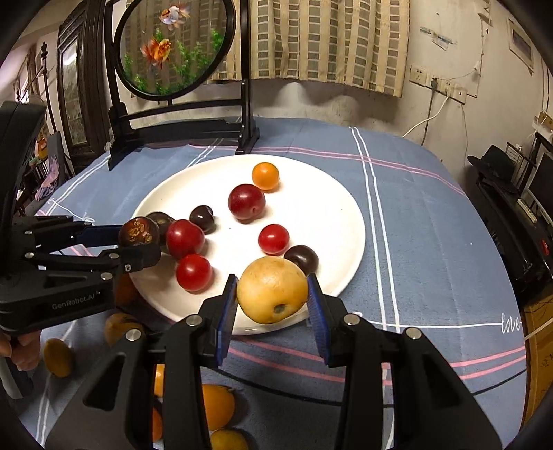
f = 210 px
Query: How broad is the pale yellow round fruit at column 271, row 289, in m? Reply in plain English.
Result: For the pale yellow round fruit at column 271, row 289, the width is 0.037 m.
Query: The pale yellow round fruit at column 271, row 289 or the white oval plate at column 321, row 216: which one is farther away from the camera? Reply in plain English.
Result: Between the pale yellow round fruit at column 271, row 289 and the white oval plate at column 321, row 216, the object deeper in the scene is the white oval plate.
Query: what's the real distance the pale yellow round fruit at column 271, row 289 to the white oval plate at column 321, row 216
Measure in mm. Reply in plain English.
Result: Between the pale yellow round fruit at column 271, row 289 and the white oval plate at column 321, row 216, the distance is 159 mm.
